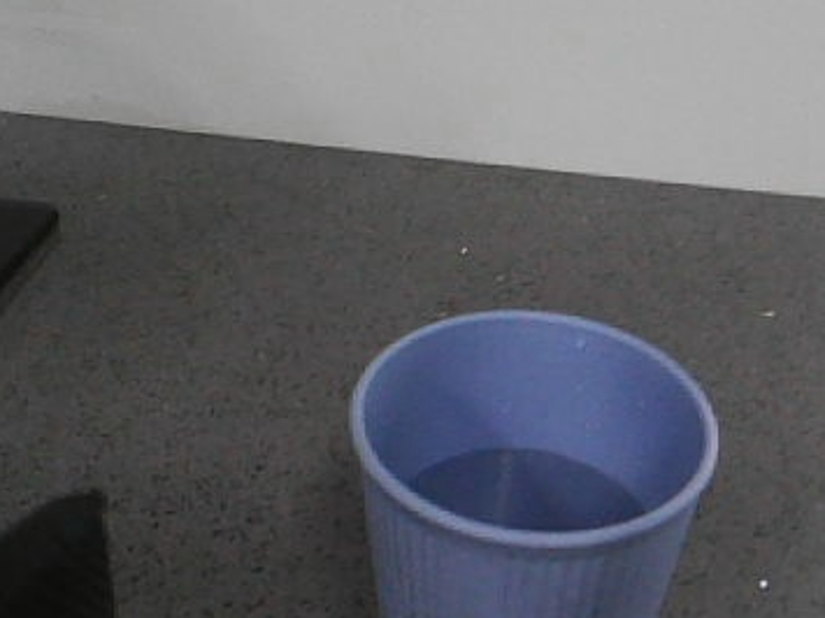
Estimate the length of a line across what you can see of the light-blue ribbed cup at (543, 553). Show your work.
Actual span: about 7.2 cm
Edges: (377, 579), (687, 531)
Apparent span = sqrt((687 - 377)^2 + (579 - 531)^2) = 314 px
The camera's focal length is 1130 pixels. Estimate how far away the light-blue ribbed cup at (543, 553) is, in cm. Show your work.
Depth = focal length * actual span / apparent span = 1130 * 7.2 / 314 = 25.9 cm
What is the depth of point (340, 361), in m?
0.451
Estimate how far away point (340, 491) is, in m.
0.387
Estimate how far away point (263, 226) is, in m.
0.534
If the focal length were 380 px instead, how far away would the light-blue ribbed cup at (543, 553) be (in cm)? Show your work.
Depth = focal length * actual span / apparent span = 380 * 7.2 / 314 = 8.7 cm
